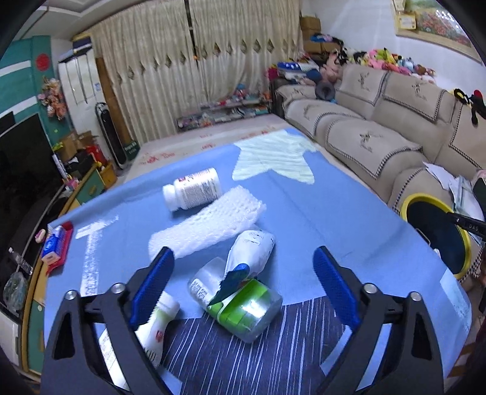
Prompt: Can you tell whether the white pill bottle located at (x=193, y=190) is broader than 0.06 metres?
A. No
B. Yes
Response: A

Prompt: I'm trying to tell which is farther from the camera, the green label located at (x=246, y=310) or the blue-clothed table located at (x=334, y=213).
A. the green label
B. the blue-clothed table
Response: B

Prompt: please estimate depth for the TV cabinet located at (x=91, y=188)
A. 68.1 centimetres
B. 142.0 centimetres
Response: B

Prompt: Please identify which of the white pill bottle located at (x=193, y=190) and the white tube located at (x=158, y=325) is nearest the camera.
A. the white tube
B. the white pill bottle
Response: A

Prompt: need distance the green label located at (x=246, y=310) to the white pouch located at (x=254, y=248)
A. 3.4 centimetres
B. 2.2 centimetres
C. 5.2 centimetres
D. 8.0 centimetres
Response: C

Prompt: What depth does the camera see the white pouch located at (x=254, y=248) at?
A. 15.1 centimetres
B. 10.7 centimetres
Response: A

